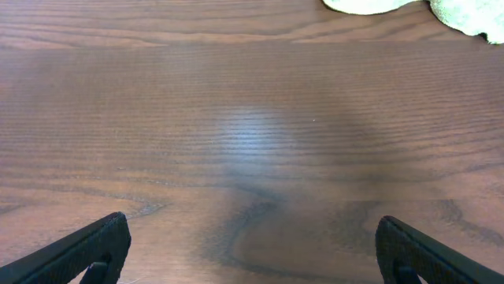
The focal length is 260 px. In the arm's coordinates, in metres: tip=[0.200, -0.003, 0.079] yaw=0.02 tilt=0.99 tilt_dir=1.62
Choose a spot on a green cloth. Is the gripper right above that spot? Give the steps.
Green cloth: pixel (473, 16)
Spot straight below the gripper: (254, 264)
Error right in the image ≈ 0.237 m
Error up in the image ≈ 0.240 m
Image right, in the arm's axes = (cos(yaw), sin(yaw)) = (cos(0.02), sin(0.02)) = (1.000, 0.020)
Image up, in the arm's axes = (-sin(yaw), cos(yaw)) = (-0.020, 1.000)
Move = error right × image right + error up × image up = 0.237 × (1.000, 0.020) + 0.240 × (-0.020, 1.000) = (0.232, 0.245) m
New position = tip + move = (0.200, -0.003) + (0.232, 0.245) = (0.432, 0.242) m
Distance to move = √(0.232² + 0.245²) = 0.337 m
Lined up (within 0.02 m)? 0.337 ≥ 0.02, so no
